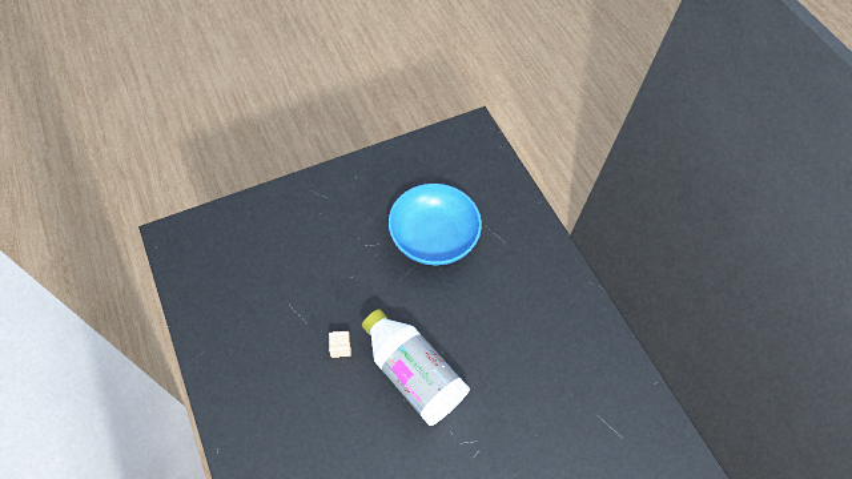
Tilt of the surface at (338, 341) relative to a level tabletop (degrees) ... 0
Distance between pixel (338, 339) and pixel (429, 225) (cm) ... 20
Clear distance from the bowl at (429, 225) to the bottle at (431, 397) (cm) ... 8
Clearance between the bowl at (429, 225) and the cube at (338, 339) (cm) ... 12
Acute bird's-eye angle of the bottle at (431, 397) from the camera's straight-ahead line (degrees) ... 45
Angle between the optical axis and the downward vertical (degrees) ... 29
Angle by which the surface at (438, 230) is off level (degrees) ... 0
